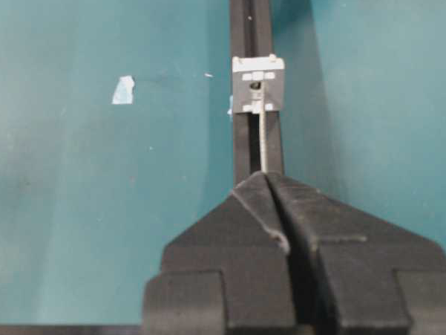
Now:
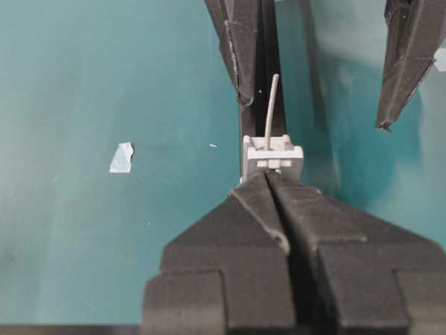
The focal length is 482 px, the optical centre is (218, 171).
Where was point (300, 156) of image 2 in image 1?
[283, 67]
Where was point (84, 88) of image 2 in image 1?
[84, 27]
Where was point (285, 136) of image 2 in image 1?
[272, 55]
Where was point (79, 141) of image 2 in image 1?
[82, 77]
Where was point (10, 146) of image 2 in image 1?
[17, 85]
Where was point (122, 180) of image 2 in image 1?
[124, 113]
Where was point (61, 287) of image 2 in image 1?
[73, 207]
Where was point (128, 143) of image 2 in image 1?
[129, 77]
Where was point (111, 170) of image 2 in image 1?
[113, 102]
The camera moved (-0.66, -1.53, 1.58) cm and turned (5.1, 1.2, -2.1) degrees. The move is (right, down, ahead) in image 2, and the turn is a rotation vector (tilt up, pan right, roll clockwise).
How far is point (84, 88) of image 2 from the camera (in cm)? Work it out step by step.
In image 1: (84, 27)
Lens distortion: small
With the camera's turn undone = (84, 27) rotated by (-5.1, -1.2, 2.1) degrees = (81, 67)
Shift in y = 67 - 88 = -21 px
Pixels from centre = 67 - 171 = -104 px
Depth = (focal length × move down - pixels from centre × move ahead) / shift = (482 × (-1.53) - (-104) × 1.58) / (-21) = (-737.46 - (-164.32)) / (-21) = -573.14 / (-21) = 27.3 cm
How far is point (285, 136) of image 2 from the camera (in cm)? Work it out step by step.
In image 1: (272, 55)
Lens distortion: small
With the camera's turn undone = (272, 55) rotated by (-5.1, -1.2, 2.1) degrees = (264, 102)
Shift in y = 102 - 136 = -34 px
Pixels from centre = 102 - 171 = -69 px
Depth = (focal length × move down - pixels from centre × move ahead) / shift = (482 × (-1.53) - (-69) × 1.58) / (-34) = (-737.46 - (-109.02)) / (-34) = -628.44 / (-34) = 18.5 cm
